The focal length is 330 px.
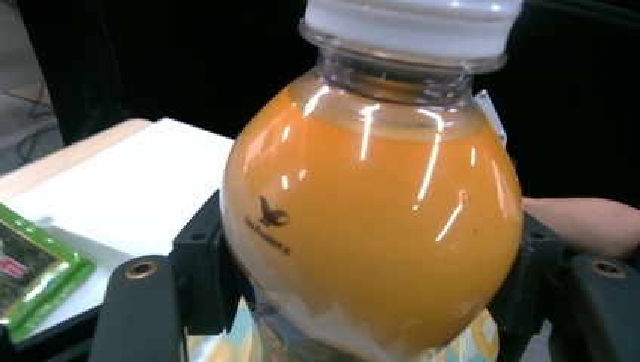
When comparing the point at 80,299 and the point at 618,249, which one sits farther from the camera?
the point at 618,249

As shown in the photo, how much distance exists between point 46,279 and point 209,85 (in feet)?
3.79

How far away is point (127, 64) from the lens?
1352 mm

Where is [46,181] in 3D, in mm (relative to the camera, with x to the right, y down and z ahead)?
(-357, 1, 422)

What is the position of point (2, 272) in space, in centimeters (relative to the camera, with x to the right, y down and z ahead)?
(-27.1, 7.8, 27.8)

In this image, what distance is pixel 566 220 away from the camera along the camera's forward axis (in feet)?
1.31

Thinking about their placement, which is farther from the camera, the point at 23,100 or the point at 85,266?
the point at 23,100

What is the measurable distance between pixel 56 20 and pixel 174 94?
433mm

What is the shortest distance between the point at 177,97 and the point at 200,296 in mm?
1496

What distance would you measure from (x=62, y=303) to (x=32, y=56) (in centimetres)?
169.8

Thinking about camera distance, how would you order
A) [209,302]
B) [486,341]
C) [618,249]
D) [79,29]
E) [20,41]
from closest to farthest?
1. [209,302]
2. [486,341]
3. [618,249]
4. [79,29]
5. [20,41]

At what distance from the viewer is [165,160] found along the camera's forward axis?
0.51 m

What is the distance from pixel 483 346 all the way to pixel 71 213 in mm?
461

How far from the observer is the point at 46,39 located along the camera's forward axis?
1.09 metres

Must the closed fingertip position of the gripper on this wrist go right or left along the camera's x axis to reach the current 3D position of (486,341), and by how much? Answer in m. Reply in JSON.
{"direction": "right", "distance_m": 0.134}

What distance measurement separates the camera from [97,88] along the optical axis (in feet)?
4.32

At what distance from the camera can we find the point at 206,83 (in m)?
1.32

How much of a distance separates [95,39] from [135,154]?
1.02 m

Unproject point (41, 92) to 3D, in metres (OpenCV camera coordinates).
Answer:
(-1.456, -0.462, 1.696)

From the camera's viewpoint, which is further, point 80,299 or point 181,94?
point 181,94

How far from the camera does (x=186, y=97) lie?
1.38m

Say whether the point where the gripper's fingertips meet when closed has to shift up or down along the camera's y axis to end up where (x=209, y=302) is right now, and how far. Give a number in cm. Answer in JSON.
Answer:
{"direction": "down", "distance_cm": 2.0}

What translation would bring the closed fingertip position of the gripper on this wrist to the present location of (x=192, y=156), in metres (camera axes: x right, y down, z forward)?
(-0.219, -0.049, 0.421)

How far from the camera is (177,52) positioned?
1294mm

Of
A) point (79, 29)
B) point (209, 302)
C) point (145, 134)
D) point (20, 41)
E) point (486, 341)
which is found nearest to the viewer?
point (209, 302)

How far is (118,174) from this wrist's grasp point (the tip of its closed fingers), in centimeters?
45.9

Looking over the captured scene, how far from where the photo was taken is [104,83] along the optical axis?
1322 millimetres
